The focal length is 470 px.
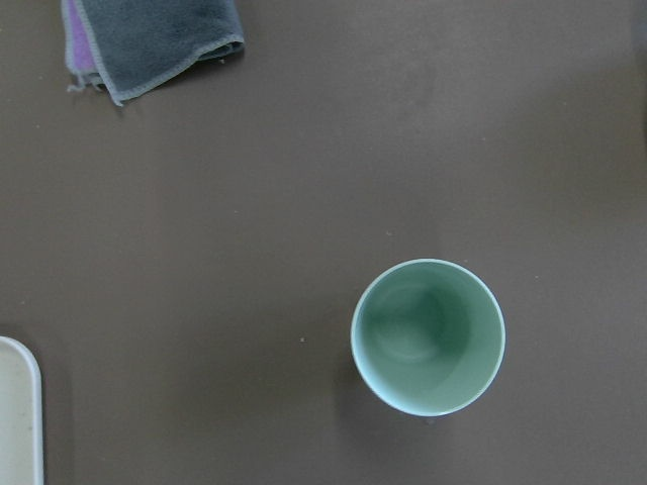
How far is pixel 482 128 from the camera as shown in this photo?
0.32m

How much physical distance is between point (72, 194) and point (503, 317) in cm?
31.8

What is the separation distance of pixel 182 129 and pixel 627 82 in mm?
312

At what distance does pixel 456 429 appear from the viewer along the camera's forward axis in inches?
12.14

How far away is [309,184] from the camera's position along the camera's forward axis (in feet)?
1.08

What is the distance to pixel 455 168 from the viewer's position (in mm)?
322

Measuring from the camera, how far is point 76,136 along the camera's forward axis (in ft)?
1.14

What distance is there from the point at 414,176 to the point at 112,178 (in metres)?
0.22

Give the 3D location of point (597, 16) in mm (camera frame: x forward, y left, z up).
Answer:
(322, -189, 156)

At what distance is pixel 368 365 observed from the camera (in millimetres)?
258

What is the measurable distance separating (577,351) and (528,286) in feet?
0.17

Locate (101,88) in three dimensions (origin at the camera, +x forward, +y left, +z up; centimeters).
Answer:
(34.7, 16.6, 11.4)

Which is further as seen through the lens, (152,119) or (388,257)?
(152,119)

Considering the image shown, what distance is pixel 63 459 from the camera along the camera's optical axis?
327mm

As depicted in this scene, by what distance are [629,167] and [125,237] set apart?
351 millimetres

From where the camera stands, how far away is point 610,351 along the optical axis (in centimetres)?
30.4

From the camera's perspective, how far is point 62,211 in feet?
1.12

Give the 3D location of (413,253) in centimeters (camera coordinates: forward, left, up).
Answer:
(32.0, -6.1, -0.8)

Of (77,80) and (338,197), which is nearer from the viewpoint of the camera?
(338,197)

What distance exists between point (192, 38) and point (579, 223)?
29.6 centimetres

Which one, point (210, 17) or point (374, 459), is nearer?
point (374, 459)
